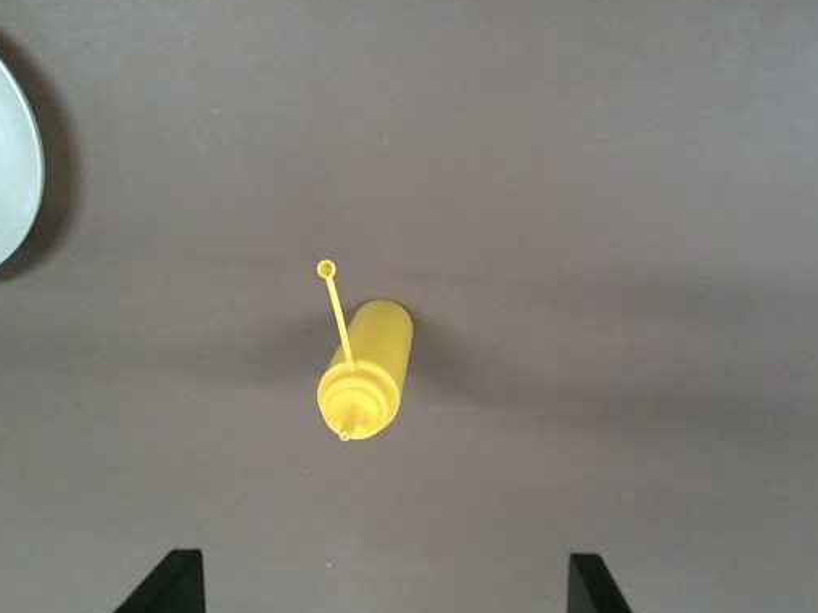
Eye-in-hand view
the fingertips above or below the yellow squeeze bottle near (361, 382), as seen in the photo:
Below.
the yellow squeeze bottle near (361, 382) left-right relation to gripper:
Left.
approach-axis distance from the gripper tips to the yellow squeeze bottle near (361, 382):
18.5 centimetres.
